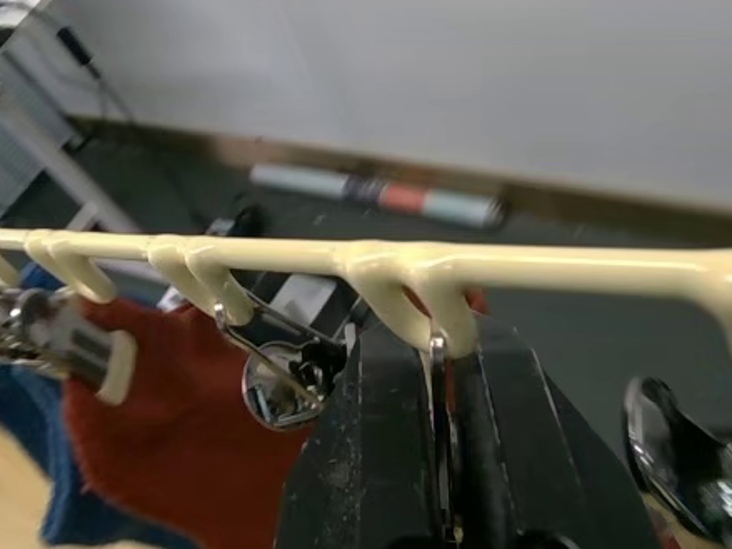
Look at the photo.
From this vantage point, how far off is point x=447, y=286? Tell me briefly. The photo places point x=447, y=286 at a depth of 7.6 cm.
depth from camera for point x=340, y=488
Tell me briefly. Looking through the camera, point x=340, y=488 is about 6.3 cm away.
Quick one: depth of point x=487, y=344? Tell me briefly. From the lens, point x=487, y=344 is about 8.0 cm away.
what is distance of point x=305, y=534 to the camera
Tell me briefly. The range from the camera to point x=305, y=534 is 6.1 cm.
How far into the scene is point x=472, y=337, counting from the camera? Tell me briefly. The camera depth at point x=472, y=337 is 8.0 cm.
